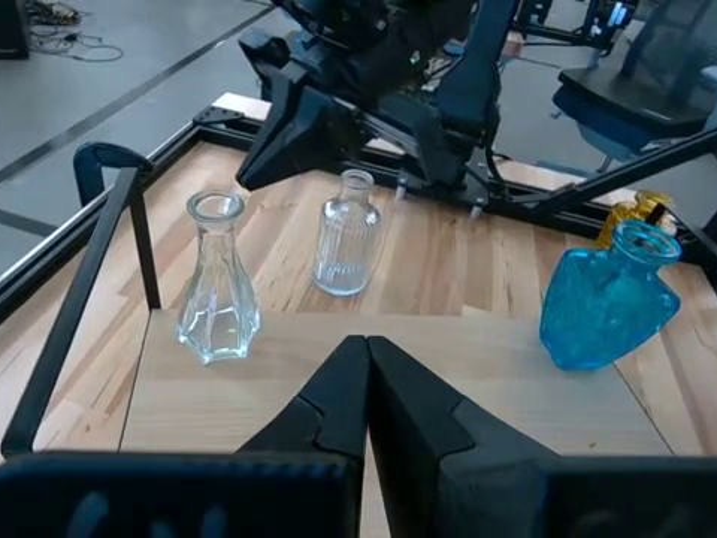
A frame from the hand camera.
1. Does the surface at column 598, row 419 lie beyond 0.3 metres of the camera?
Yes
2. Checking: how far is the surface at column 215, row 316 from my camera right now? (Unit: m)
Roughly 0.35 metres
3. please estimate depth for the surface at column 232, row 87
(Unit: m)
Roughly 3.09 metres
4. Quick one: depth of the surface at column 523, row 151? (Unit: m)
Roughly 2.66 metres
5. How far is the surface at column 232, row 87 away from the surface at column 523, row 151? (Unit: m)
Roughly 1.84 metres
